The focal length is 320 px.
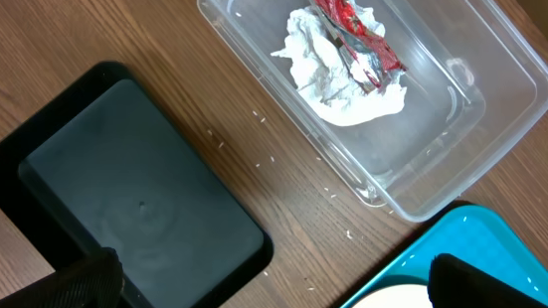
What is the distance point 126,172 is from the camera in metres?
0.364

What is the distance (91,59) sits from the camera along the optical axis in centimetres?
36.5

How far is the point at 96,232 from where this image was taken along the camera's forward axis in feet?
1.187

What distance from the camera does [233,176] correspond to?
0.372m

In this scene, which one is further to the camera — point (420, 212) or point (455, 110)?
point (455, 110)

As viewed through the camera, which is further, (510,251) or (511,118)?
(510,251)

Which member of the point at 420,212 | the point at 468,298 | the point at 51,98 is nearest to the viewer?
the point at 468,298

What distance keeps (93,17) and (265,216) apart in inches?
11.78

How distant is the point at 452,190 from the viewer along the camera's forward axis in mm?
277

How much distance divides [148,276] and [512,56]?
0.429 meters

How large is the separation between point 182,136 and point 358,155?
203 millimetres

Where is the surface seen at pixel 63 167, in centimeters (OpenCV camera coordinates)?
(-23.6, 1.5, 36.1)

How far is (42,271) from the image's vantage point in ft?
1.178

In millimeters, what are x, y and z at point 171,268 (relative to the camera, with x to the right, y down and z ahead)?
(-116, 130, 366)

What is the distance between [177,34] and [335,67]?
185 millimetres

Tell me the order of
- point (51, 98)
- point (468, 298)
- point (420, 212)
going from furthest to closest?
point (51, 98), point (420, 212), point (468, 298)

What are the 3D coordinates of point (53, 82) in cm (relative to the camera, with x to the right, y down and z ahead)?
(-24.9, -8.0, 36.2)

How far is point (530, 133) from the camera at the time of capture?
1.276 feet

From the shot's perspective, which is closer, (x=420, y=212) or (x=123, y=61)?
(x=420, y=212)

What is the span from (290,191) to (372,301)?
0.158 meters

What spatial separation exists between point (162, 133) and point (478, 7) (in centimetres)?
33.8

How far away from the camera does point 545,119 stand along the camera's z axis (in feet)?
1.279

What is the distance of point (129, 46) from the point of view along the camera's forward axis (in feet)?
1.205
